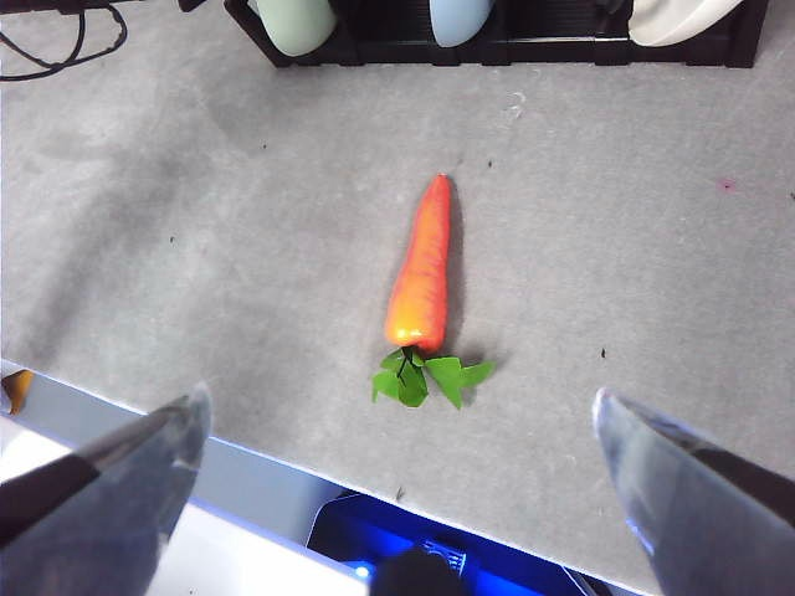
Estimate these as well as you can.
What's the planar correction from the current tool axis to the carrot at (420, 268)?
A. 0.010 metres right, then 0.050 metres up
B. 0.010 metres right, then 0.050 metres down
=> B. 0.010 metres right, then 0.050 metres down
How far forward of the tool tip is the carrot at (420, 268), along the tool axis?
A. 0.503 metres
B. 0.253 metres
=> B. 0.253 metres
